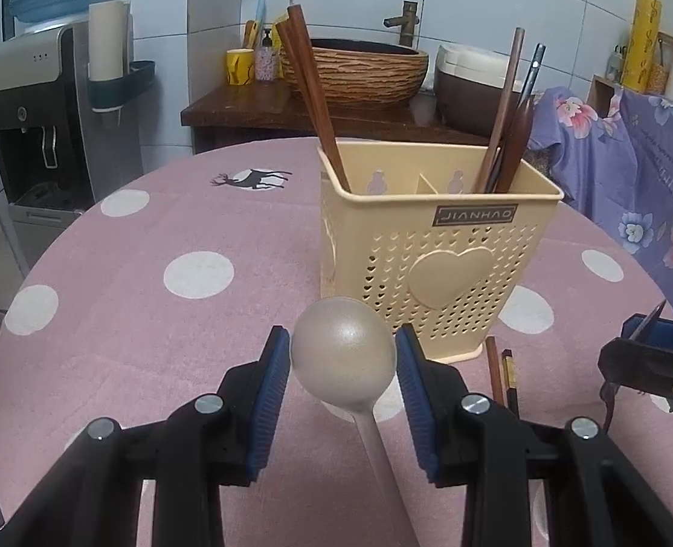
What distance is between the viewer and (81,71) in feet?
1.746

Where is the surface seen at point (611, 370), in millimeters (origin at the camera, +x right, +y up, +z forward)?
(108, -41, 113)

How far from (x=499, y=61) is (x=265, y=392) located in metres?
0.798

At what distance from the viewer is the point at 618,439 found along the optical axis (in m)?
0.217

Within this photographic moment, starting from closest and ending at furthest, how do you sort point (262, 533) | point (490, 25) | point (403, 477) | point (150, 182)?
point (262, 533) → point (403, 477) → point (150, 182) → point (490, 25)

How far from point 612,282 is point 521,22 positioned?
103.5 centimetres

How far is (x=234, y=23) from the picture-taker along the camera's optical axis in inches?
36.78

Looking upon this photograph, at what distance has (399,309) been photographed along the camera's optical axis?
0.225m

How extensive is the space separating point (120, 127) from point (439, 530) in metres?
0.970

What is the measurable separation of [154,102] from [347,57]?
509 millimetres

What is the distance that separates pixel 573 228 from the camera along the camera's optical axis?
472mm

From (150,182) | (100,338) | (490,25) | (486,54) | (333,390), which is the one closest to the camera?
(333,390)

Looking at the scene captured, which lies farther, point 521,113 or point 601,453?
point 521,113

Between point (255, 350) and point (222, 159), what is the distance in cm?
36.9

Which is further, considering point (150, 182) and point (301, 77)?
point (150, 182)

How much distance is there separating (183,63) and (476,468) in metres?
0.950

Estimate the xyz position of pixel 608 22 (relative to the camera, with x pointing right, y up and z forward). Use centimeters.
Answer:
(99.8, 88.3, 83.2)

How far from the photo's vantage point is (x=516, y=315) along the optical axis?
330 mm

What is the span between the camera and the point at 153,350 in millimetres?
268

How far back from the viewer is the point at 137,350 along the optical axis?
10.46 inches

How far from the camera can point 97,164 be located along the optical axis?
0.695 metres

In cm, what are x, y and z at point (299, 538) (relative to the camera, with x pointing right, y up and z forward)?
(-2.2, -15.6, 17.6)

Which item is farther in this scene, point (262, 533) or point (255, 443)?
point (262, 533)
